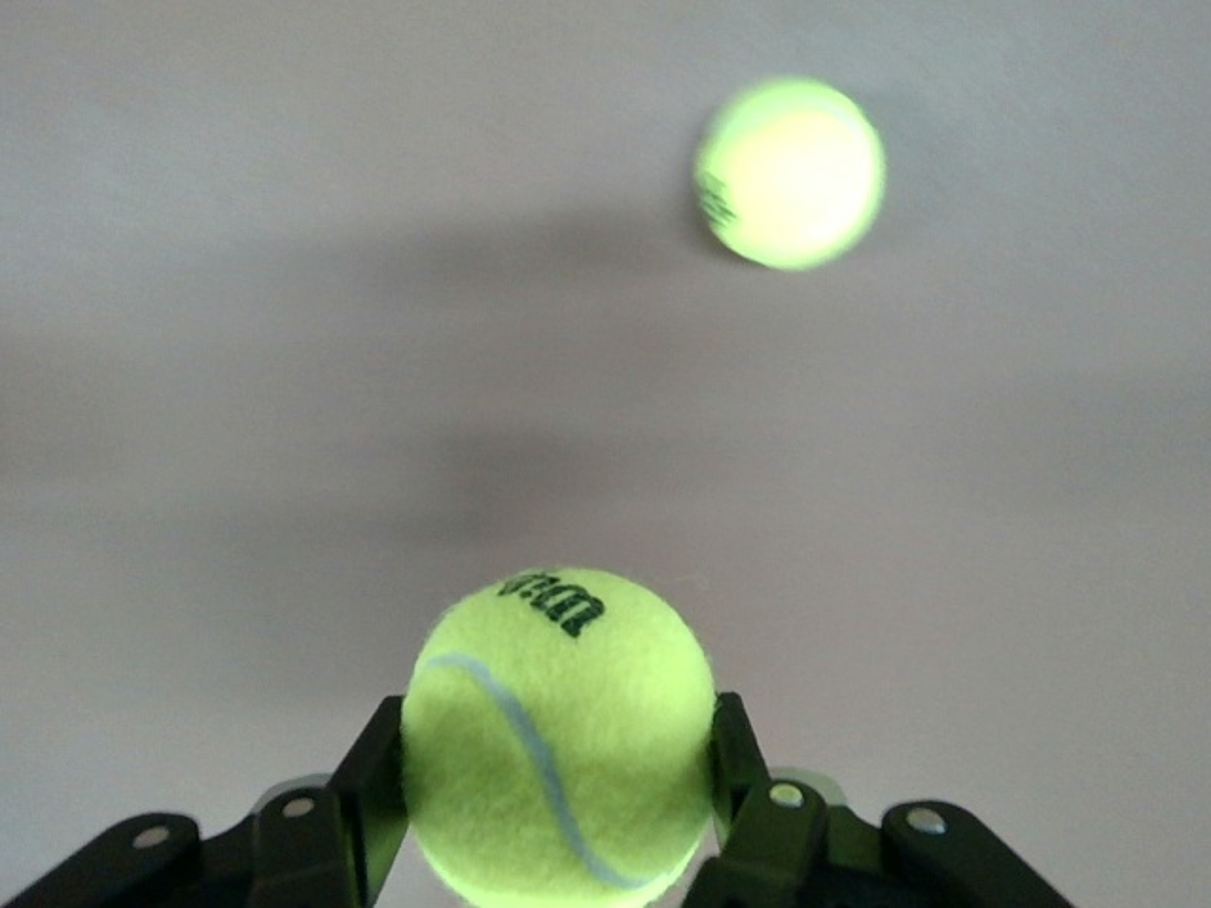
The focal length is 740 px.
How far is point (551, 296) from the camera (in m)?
0.340
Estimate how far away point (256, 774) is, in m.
0.470
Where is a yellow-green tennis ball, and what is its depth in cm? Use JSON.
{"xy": [788, 171], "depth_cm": 25.6}
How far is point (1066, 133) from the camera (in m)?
0.291
